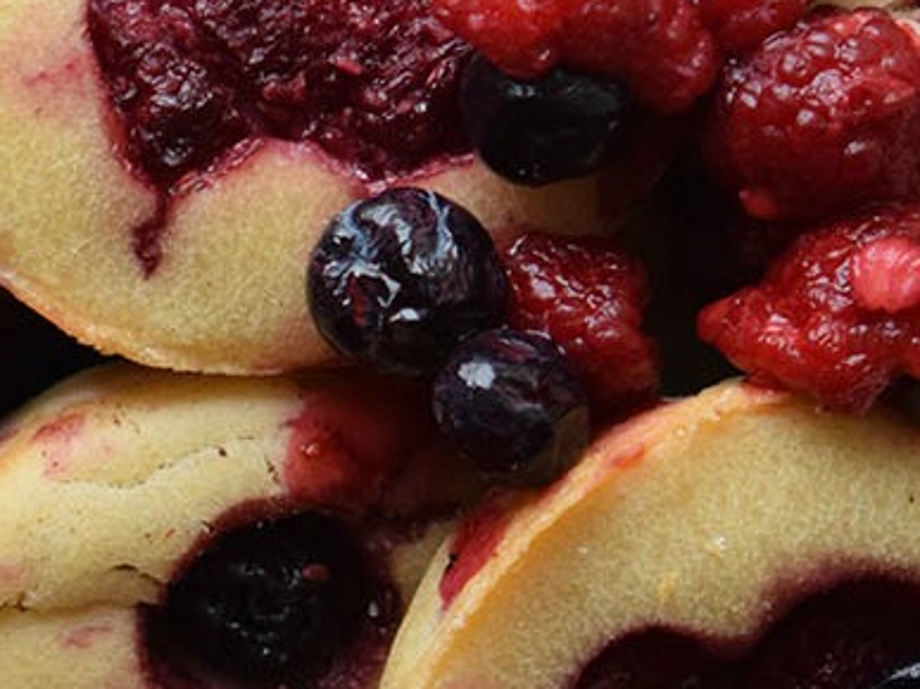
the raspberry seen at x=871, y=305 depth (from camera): 29.0 cm
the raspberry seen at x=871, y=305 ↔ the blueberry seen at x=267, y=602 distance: 5.4 cm
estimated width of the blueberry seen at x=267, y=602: 1.3 cm
